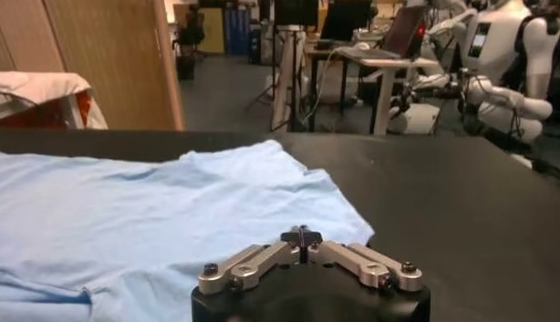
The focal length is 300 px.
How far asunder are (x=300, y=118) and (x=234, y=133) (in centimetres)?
185.2

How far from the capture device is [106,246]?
0.967 feet

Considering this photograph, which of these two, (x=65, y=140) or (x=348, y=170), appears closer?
(x=348, y=170)

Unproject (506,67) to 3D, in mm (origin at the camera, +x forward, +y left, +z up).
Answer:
(1437, -1109, 454)

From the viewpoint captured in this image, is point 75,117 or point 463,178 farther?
point 75,117

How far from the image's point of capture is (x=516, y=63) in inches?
55.86

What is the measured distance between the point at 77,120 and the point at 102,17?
0.796m

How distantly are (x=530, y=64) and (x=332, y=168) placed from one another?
1.455 m

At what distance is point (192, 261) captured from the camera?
279mm

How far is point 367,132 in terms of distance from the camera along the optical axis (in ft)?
9.146

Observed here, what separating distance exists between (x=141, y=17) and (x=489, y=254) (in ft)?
6.375

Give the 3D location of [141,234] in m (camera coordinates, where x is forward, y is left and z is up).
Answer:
(0.312, 0.143, -0.077)

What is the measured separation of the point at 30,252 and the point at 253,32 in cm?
597.1

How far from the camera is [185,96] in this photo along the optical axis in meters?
3.873

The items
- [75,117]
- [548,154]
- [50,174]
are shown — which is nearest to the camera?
[50,174]

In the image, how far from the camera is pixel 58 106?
111.0 cm

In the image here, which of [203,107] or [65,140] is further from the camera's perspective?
[203,107]

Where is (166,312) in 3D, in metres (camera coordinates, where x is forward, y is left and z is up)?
(0.237, 0.090, -0.120)

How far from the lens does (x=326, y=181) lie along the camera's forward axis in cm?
39.1

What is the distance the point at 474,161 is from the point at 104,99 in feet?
6.215

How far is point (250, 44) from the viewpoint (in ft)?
19.056

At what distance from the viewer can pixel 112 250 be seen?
0.291 m

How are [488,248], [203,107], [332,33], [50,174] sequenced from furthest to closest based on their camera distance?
[203,107] → [332,33] → [50,174] → [488,248]
